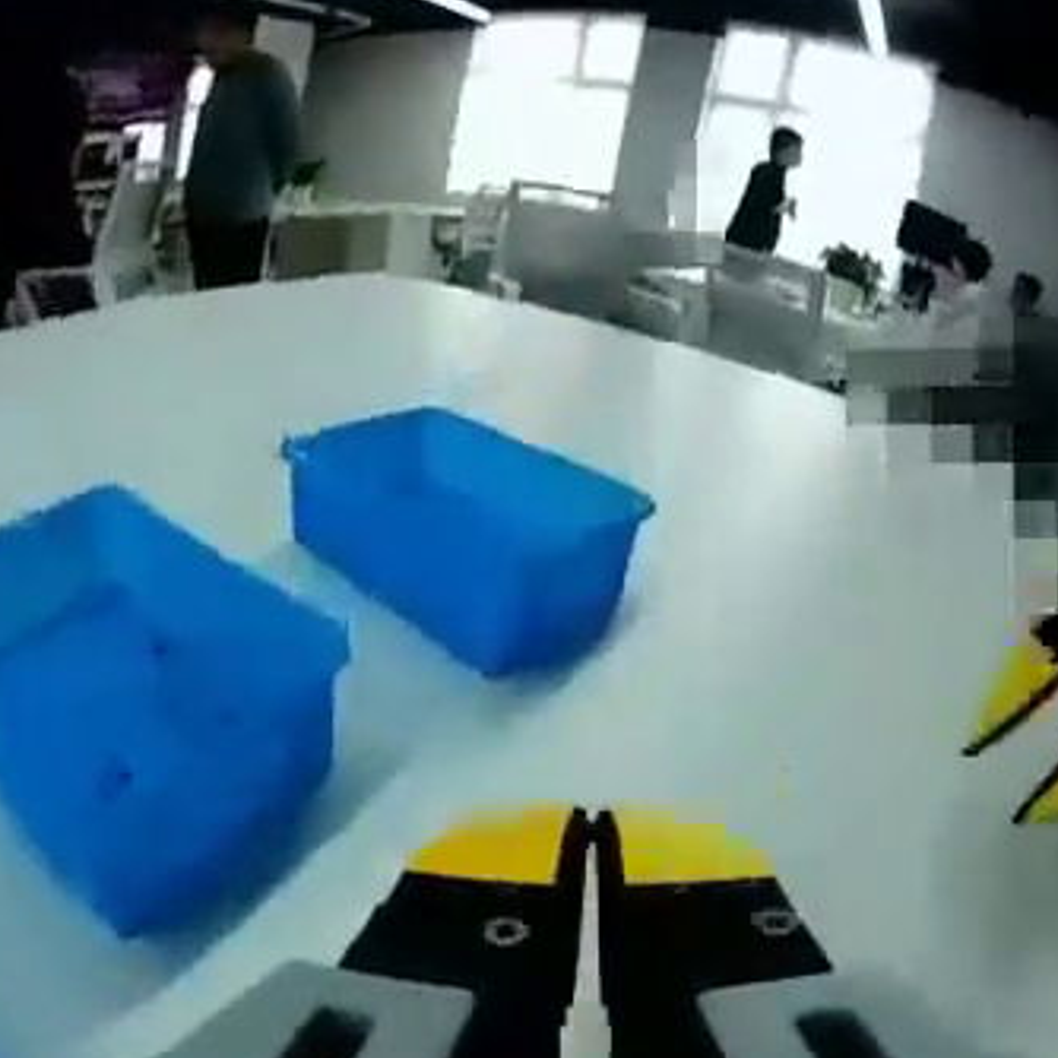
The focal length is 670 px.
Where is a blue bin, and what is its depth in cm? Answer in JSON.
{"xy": [498, 568], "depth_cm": 26.2}
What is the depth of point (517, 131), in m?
4.47
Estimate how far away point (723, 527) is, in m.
0.45
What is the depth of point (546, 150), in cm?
446.9
